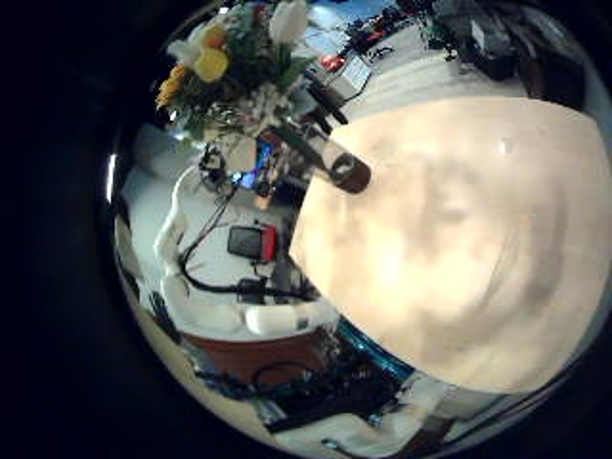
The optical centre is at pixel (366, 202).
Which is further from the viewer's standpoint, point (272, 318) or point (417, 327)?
point (272, 318)

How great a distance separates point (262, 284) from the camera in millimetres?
1234

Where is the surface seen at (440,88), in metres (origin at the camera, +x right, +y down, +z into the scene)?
(0.820, -1.263, 1.215)

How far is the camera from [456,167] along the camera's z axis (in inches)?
12.02

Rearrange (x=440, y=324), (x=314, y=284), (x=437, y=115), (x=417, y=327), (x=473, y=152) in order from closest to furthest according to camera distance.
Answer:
(x=440, y=324)
(x=417, y=327)
(x=473, y=152)
(x=437, y=115)
(x=314, y=284)

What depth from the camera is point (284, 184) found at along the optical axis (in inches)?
78.96

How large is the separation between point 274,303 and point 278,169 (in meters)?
1.36

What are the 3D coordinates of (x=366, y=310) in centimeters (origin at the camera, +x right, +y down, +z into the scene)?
(-0.3, 30.3, 34.0)

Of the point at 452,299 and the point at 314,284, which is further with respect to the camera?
the point at 314,284

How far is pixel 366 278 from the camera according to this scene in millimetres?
374

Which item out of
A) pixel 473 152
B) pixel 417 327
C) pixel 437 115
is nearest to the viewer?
pixel 417 327

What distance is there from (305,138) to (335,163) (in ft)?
0.33

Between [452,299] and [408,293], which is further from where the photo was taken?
[408,293]

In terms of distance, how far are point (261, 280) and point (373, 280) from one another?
1652 mm

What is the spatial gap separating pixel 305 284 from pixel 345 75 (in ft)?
10.65

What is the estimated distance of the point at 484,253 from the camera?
22.1 cm

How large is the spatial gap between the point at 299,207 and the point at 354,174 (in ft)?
6.93

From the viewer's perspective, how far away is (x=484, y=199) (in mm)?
248

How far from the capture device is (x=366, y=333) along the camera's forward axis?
313 millimetres

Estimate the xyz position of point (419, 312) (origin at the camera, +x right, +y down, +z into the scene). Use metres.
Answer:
(0.117, 0.248, 0.259)

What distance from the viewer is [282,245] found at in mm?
2164

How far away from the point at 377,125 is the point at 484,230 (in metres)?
0.51

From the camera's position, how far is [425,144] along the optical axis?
0.38m
